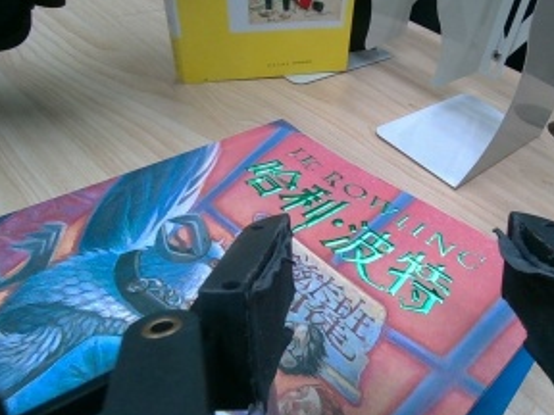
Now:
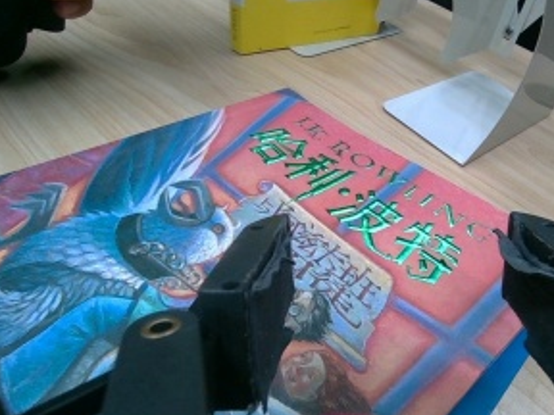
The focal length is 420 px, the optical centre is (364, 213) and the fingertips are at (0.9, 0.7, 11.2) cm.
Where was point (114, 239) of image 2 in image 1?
[112, 277]
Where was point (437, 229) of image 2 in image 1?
[429, 258]
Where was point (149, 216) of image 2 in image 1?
[146, 252]
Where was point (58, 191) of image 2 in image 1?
[58, 230]
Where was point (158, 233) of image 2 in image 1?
[156, 269]
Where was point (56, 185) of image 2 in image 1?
[56, 224]
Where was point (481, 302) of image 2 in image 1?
[473, 331]
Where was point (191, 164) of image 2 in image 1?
[188, 198]
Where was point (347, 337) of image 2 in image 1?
[341, 370]
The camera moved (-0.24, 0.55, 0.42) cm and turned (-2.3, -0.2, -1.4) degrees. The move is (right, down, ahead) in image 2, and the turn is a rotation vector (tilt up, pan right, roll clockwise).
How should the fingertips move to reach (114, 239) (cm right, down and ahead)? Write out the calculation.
In image 1: (112, 277)
Lens distortion: small
With the camera's turn undone = (112, 277) rotated by (2.3, 0.2, 1.4) degrees = (114, 254)
Parallax in y = 254 - 239 = 15 px
Pixels from centre = 254 - 213 = 41 px
Depth = (focal length * move down - pixels from centre * move ahead) / parallax = (420 * 0.55 - 41 * 0.42) / 15 = (231 - 17.22) / 15 = 213.78 / 15 = 14.3 cm
Right of the camera = (x - centre x) * depth / focal length = (114 - 364) * 14.3 / 420 = -8.5 cm
Down from the camera = (y - centre y) * depth / focal length = (239 - 213) * 14.3 / 420 = 0.9 cm
From the fingertips = (right, down, depth) - fingertips = (-8.5, 0.9, 14.3) - (0.9, 0.7, 11.2) = (-9.4, 0.2, 3.1) cm
Between the fingers? no
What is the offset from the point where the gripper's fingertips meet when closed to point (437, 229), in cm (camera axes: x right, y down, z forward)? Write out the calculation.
In image 1: (429, 258)
Lens distortion: small
With the camera's turn undone = (429, 258) rotated by (2.3, 0.2, 1.4) degrees = (429, 243)
Parallax in y = 243 - 229 = 14 px
Pixels from centre = 243 - 213 = 30 px
Depth = (focal length * move down - pixels from centre * move ahead) / parallax = (420 * 0.55 - 30 * 0.42) / 14 = (231 - 12.6) / 14 = 218.4 / 14 = 15.6 cm
Right of the camera = (x - centre x) * depth / focal length = (437 - 364) * 15.6 / 420 = 2.7 cm
Down from the camera = (y - centre y) * depth / focal length = (229 - 213) * 15.6 / 420 = 0.6 cm
From the fingertips = (right, down, depth) - fingertips = (2.7, 0.6, 15.6) - (0.9, 0.7, 11.2) = (1.8, -0.1, 4.4) cm
Between the fingers? no
